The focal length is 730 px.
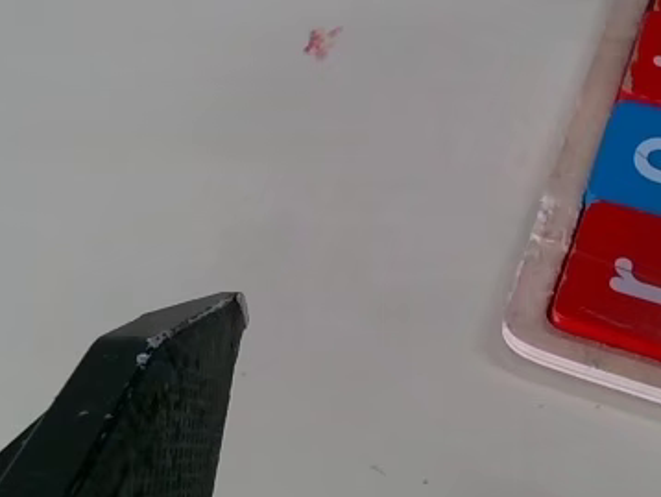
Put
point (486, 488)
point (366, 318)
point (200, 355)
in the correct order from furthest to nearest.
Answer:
point (366, 318), point (486, 488), point (200, 355)

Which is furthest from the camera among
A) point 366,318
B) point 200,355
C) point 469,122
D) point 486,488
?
point 469,122

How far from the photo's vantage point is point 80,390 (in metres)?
0.071

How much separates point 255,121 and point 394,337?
0.070m

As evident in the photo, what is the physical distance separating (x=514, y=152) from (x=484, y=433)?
0.228 feet

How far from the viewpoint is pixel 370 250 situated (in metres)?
0.162

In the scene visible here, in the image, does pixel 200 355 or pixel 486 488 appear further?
pixel 486 488

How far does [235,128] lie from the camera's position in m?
0.186

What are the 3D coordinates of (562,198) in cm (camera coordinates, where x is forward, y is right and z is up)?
(15.5, 5.1, 1.1)

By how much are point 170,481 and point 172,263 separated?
0.304 feet

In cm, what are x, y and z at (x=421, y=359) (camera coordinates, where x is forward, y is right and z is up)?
(14.6, 1.9, -2.2)

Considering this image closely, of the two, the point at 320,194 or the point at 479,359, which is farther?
the point at 320,194

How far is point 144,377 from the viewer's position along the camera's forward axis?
7.2 centimetres

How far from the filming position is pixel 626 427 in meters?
0.132

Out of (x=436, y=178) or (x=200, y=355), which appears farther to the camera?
(x=436, y=178)

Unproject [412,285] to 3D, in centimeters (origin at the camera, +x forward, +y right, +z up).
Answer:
(15.5, 1.8, -0.8)

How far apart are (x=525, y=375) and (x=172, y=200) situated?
0.090m

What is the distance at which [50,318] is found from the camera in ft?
0.534

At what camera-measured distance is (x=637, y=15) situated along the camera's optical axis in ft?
0.602

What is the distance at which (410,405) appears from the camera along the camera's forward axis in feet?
0.462

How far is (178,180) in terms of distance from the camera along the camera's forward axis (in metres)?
0.179

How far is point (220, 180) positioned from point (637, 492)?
0.373 ft

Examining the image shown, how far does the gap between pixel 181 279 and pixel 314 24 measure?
85 mm
